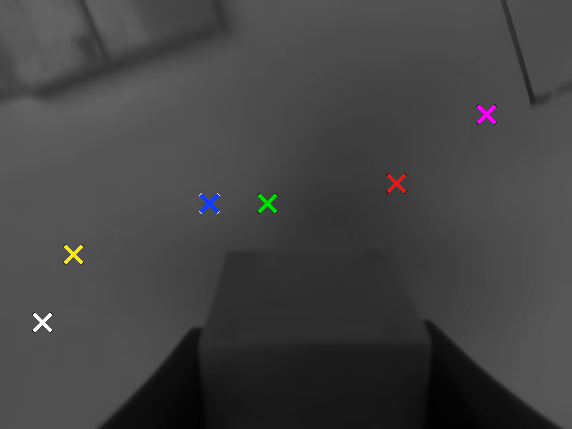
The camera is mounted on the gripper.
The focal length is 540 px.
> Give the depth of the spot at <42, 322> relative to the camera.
approximately 0.234 m
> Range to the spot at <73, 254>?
approximately 0.230 m
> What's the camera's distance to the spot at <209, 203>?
approximately 0.235 m
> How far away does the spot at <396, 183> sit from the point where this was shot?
approximately 0.249 m
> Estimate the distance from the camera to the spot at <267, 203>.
approximately 0.240 m
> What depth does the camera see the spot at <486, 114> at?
approximately 0.249 m
